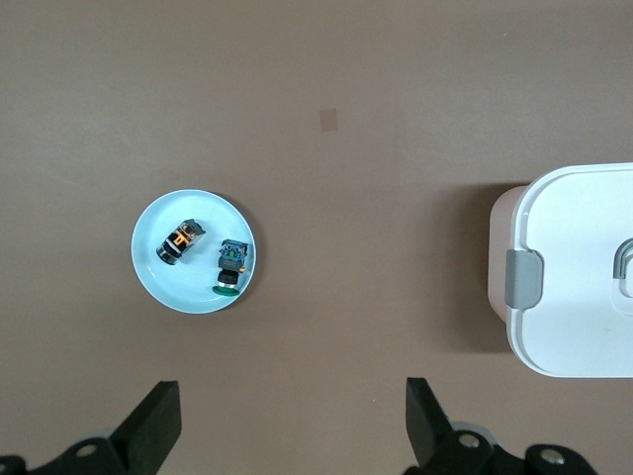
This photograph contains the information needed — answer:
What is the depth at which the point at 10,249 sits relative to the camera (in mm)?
591

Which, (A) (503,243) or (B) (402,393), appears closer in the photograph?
(A) (503,243)

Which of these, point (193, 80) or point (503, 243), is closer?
point (503, 243)

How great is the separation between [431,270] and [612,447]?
16.02 inches

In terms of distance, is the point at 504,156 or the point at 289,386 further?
the point at 289,386

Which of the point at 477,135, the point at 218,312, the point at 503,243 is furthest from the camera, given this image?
the point at 218,312

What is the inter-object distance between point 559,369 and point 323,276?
316mm

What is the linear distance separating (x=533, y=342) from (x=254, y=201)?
15.78 inches

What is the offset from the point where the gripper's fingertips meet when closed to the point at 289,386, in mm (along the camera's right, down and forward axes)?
(-38, 167, 442)

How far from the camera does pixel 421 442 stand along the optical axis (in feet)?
0.412

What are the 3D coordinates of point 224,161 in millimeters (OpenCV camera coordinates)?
(-140, -117, 559)

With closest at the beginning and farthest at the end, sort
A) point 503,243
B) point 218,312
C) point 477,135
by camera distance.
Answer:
point 503,243 < point 477,135 < point 218,312

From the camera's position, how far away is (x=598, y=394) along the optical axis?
58.8 cm

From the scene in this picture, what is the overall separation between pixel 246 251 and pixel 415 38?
0.382 meters

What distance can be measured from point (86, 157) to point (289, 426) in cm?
51.9

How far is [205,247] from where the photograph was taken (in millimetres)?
578

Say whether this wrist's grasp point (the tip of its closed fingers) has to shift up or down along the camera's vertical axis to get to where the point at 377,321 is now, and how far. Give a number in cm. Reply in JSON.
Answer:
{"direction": "down", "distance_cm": 5.9}

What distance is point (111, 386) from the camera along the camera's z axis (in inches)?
24.37

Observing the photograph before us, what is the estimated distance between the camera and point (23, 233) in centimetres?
58.7

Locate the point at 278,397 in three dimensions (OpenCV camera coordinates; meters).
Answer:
(-0.066, 0.248, 0.610)

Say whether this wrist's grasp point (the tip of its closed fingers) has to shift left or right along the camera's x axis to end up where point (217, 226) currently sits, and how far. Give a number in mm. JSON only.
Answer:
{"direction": "left", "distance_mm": 143}

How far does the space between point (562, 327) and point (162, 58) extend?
0.616 m

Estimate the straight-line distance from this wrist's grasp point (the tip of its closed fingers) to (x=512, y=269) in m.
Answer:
0.334

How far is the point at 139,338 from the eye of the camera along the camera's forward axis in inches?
23.83

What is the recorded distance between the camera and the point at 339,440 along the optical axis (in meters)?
0.617

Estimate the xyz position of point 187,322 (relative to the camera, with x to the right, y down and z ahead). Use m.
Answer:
(-0.207, 0.126, 0.598)

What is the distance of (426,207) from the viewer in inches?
21.91
